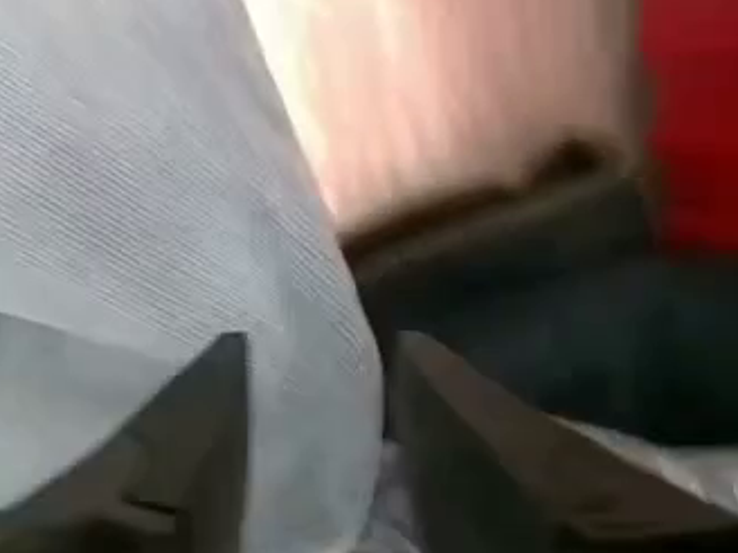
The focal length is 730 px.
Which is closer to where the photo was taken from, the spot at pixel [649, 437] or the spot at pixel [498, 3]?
The spot at pixel [649, 437].

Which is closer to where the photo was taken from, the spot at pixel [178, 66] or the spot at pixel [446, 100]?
The spot at pixel [178, 66].

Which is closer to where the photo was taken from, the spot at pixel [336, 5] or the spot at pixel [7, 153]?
The spot at pixel [7, 153].

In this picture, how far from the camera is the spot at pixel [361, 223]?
Approximately 0.230 meters.

